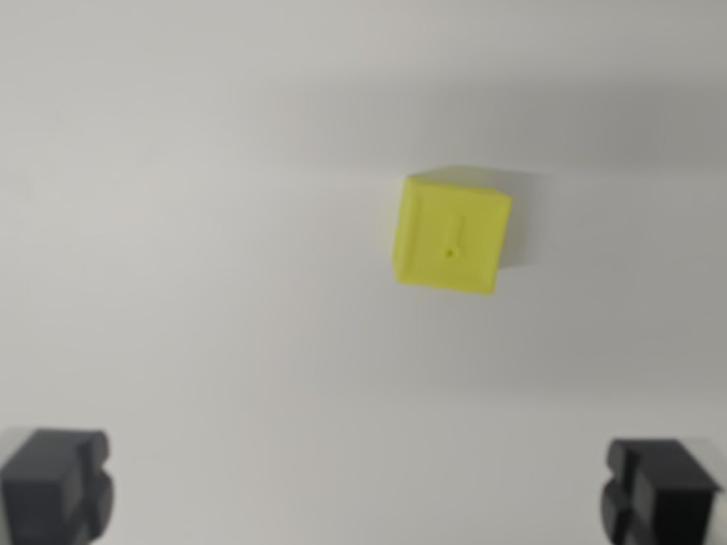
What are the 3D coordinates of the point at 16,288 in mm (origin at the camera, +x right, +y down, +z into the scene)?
(-215, 10, 393)

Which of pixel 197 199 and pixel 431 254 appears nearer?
pixel 431 254

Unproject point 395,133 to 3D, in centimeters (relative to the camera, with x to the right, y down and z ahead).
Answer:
(1.9, -8.2, 37.5)

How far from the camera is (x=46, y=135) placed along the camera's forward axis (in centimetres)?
37.2

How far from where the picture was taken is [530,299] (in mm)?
400

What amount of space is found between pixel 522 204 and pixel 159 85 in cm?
22.5

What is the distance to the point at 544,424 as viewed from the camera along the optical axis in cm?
42.1

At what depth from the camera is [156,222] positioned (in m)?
0.384

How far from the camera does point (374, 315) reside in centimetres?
40.0

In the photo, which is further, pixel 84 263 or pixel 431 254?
pixel 84 263

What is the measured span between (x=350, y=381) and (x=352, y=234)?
9.7 cm

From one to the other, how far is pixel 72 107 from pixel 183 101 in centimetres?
6.4

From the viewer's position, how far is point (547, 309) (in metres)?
0.402

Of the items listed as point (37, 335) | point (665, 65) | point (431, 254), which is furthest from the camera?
point (37, 335)

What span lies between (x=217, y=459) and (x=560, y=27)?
34.4 centimetres

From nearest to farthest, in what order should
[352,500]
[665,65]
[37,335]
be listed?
[665,65] < [37,335] < [352,500]

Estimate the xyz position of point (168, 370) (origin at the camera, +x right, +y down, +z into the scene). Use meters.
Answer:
(-0.126, 0.063, 0.407)

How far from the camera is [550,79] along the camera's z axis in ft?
1.211

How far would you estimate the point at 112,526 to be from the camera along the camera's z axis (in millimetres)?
435

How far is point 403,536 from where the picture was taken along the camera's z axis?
44.0 cm

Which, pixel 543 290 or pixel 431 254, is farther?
pixel 543 290

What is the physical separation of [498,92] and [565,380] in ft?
0.618

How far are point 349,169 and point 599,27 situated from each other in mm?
163
